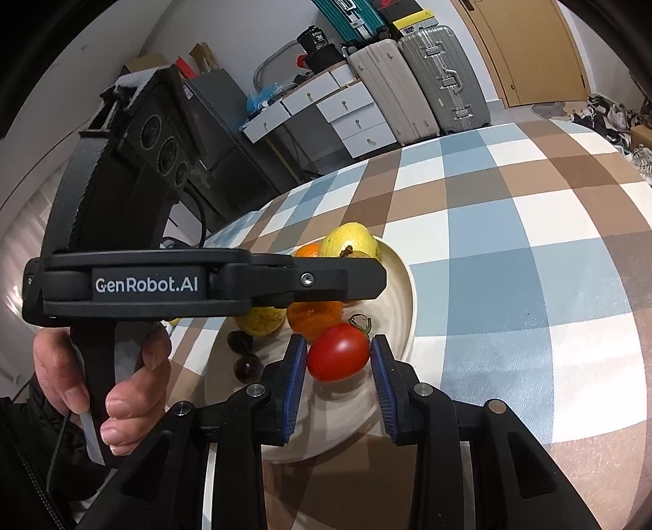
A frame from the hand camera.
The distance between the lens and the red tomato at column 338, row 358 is 11.6 centimetres.
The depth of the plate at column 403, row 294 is 15.9 centimetres.
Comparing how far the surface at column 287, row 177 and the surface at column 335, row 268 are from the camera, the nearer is the surface at column 335, row 268.
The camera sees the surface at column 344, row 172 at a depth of 41.9 centimetres.
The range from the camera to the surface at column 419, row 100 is 112.7 centimetres.
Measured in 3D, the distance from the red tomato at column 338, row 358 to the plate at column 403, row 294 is 6.7 centimetres.
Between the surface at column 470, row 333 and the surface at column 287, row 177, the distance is 218.5 centimetres.
